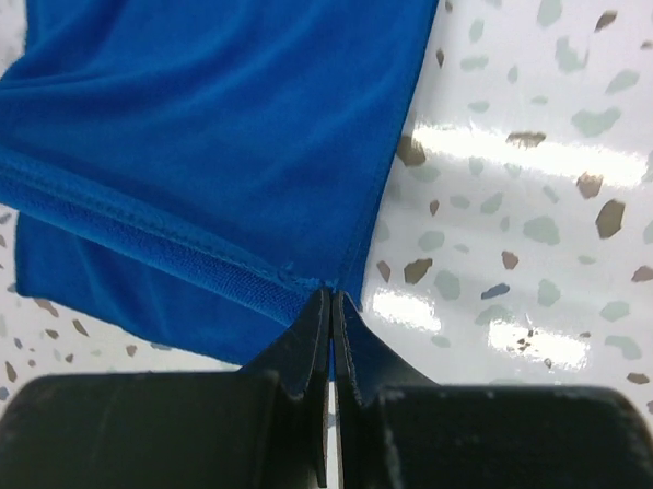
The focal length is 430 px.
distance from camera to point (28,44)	32 centimeters
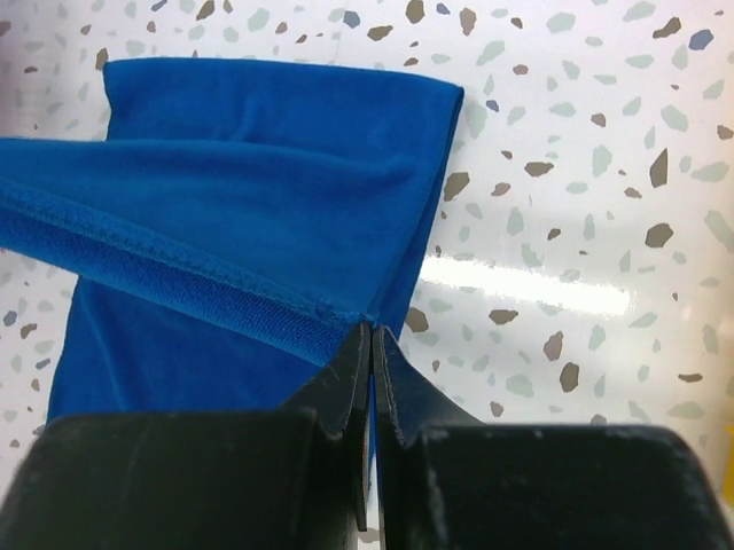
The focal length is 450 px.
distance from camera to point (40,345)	39 centimeters
